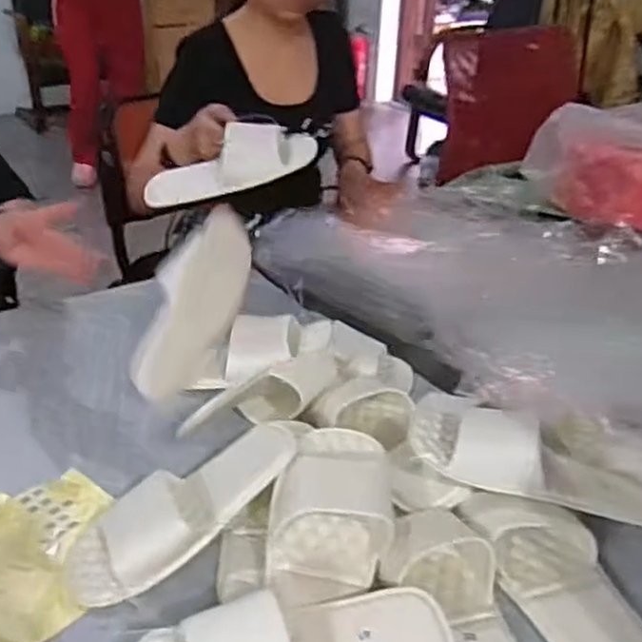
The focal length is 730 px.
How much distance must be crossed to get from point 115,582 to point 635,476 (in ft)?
1.664

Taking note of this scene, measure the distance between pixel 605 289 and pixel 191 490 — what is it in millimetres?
751

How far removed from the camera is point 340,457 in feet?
2.165

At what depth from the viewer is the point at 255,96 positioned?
1386 millimetres

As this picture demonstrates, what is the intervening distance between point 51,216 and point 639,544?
0.693 m

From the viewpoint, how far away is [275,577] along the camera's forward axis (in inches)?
23.17

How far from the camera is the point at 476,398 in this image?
0.831 m

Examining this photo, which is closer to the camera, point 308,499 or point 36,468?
point 308,499

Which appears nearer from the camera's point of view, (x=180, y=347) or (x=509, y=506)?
(x=509, y=506)

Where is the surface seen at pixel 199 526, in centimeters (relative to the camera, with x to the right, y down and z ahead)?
(-10.6, 17.8, 62.3)

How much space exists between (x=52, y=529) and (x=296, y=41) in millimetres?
1029

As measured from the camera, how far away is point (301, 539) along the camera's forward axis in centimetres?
61.4

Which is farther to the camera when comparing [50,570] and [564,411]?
[564,411]

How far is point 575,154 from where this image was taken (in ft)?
4.701

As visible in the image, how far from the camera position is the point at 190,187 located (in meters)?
1.022

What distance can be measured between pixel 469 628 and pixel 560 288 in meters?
0.699

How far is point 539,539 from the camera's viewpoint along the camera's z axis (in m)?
0.677

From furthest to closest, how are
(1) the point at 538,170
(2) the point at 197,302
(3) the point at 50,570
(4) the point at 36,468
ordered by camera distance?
(1) the point at 538,170 → (2) the point at 197,302 → (4) the point at 36,468 → (3) the point at 50,570

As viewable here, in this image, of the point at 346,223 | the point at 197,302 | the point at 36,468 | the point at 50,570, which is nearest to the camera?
the point at 50,570

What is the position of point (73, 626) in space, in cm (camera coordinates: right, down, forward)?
(-20.1, 24.8, 57.1)

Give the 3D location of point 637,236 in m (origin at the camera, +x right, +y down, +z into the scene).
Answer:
(0.468, -0.125, 1.142)

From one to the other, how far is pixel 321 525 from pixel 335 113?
1050 mm

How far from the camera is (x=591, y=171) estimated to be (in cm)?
134.1
